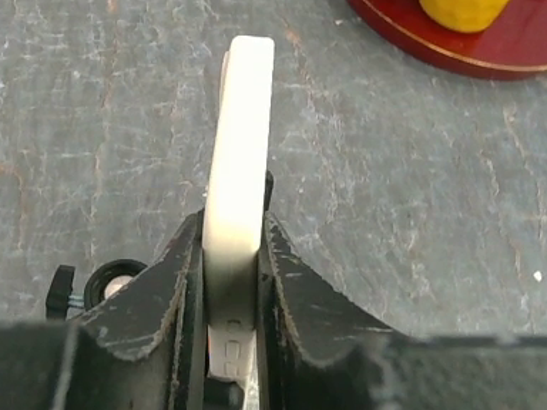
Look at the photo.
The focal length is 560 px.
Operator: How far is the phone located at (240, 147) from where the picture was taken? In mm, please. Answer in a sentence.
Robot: The distance between the lens and the phone located at (240, 147) is 131 millimetres.
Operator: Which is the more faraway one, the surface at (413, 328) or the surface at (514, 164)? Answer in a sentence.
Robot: Of the two, the surface at (413, 328) and the surface at (514, 164), the farther is the surface at (514, 164).
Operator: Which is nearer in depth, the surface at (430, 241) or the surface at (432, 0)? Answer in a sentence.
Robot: Depth-wise, of the surface at (430, 241) and the surface at (432, 0), the nearer is the surface at (430, 241).
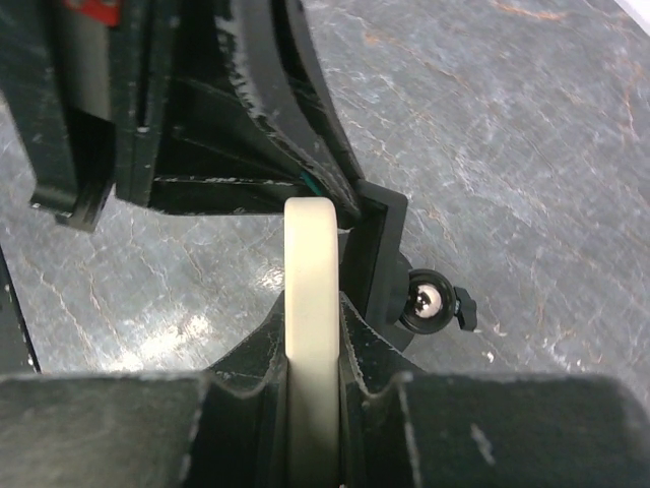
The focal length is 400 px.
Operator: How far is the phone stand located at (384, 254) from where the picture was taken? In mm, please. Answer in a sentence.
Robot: The distance between the lens and the phone stand located at (384, 254) is 143 millimetres.
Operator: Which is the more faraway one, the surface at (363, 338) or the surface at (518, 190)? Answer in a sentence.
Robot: Of the two, the surface at (363, 338) and the surface at (518, 190), the farther is the surface at (518, 190).
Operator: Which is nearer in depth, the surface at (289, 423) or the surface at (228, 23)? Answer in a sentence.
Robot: Depth-wise, of the surface at (289, 423) and the surface at (228, 23), the nearer is the surface at (228, 23).
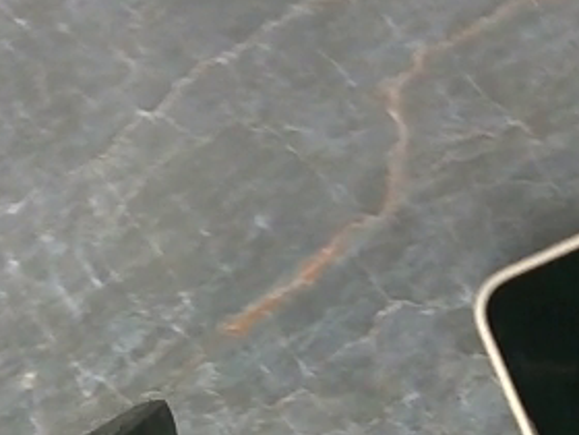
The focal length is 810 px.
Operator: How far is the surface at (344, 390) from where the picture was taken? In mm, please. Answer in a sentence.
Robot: The distance between the lens and the surface at (344, 390) is 280 millimetres.
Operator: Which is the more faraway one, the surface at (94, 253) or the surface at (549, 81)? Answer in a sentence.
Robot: Of the two, the surface at (94, 253) and the surface at (549, 81), the farther is the surface at (94, 253).
